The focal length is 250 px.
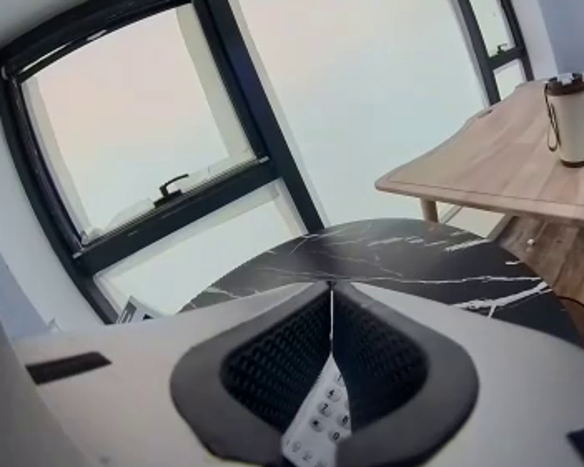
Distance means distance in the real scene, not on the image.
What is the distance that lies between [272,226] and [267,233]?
3.4 centimetres

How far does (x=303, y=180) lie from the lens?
0.979m

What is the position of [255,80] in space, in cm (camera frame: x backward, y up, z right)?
(-81.6, 55.1, -15.3)

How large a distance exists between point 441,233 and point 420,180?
0.784ft

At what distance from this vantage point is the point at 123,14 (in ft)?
2.074

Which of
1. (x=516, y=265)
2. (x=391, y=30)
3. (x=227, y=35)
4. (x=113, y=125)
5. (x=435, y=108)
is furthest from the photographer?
(x=435, y=108)

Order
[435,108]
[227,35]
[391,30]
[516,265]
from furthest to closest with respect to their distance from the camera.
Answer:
[435,108], [391,30], [227,35], [516,265]

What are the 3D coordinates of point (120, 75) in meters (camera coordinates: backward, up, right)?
(-0.753, 0.540, -0.677)

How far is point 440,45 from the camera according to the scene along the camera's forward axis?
43.41 inches

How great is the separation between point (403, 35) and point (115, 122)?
148.5cm

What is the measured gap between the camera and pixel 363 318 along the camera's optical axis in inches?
3.68

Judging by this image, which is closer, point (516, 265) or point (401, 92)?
point (516, 265)

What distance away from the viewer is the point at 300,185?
983 millimetres

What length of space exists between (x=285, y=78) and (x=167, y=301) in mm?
1039

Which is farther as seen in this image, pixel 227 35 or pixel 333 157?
pixel 333 157

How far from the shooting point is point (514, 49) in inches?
50.36

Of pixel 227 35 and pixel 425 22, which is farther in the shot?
pixel 425 22

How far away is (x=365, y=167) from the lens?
114.6 cm

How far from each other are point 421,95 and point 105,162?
157.6cm

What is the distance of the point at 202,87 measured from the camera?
2.813 ft

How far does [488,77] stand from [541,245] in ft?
4.017

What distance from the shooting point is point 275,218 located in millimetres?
1067

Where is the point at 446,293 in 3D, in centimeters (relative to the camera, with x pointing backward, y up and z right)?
(-34.2, -10.1, 22.5)
